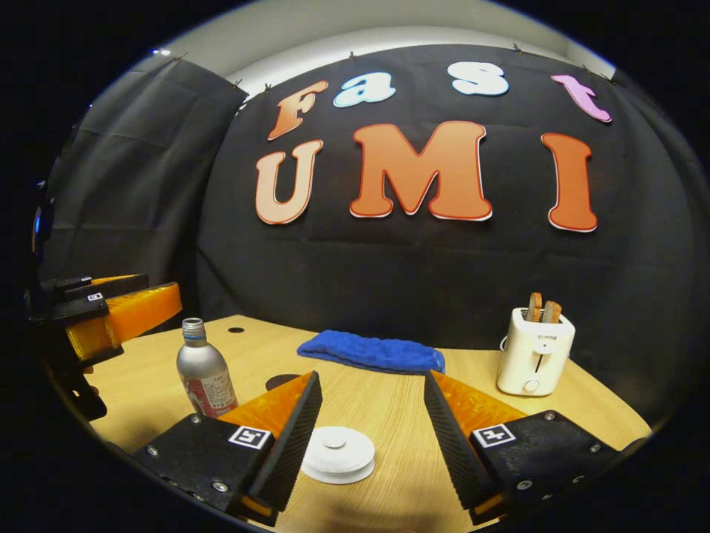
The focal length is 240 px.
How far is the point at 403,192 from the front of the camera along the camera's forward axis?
574 millimetres

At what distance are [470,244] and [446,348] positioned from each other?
0.33 m

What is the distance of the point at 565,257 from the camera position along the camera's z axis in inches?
15.60

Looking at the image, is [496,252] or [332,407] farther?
[496,252]

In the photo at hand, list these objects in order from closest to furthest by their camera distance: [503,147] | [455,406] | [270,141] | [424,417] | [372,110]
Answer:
[455,406] < [424,417] < [503,147] < [372,110] < [270,141]

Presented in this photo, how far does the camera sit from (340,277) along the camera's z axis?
0.68m

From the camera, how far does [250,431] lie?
0.221 ft

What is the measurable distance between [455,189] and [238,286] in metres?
0.84

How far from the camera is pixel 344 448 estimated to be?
0.561 feet

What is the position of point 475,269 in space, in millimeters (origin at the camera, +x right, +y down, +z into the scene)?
(292, 6, 519)

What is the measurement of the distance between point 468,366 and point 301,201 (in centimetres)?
71.4

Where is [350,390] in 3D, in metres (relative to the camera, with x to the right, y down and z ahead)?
(-0.011, 0.267, 0.392)

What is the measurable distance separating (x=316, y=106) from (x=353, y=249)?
66.7 cm

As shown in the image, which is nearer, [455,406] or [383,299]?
[455,406]

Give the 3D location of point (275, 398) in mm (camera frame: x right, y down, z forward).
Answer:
(-45, 81, 105)

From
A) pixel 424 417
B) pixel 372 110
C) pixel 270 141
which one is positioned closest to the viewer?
pixel 424 417

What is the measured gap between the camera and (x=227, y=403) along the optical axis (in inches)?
7.71

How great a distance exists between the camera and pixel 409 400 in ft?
1.16

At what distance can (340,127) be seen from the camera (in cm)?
65.0

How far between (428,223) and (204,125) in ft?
3.79

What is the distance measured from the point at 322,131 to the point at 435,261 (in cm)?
61.2

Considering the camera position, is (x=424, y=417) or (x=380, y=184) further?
(x=380, y=184)

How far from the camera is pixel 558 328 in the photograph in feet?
0.87
